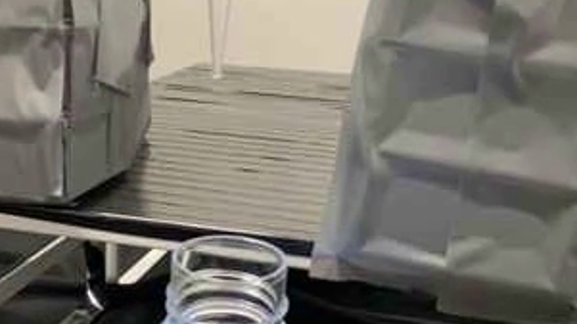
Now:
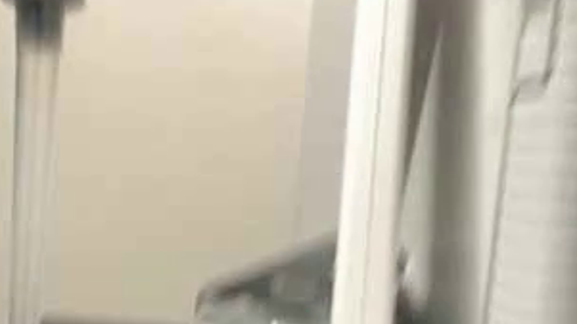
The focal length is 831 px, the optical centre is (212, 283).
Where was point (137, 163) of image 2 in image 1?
out of view
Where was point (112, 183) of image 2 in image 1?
out of view
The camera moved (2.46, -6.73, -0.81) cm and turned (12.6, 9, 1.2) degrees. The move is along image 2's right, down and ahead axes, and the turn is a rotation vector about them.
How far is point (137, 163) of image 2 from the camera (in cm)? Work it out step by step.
Match in image 1: out of view, so can't triangulate
Depth ~ 95.2 cm
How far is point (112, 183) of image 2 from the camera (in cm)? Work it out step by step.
Match in image 1: out of view, so can't triangulate
Depth ~ 96.0 cm
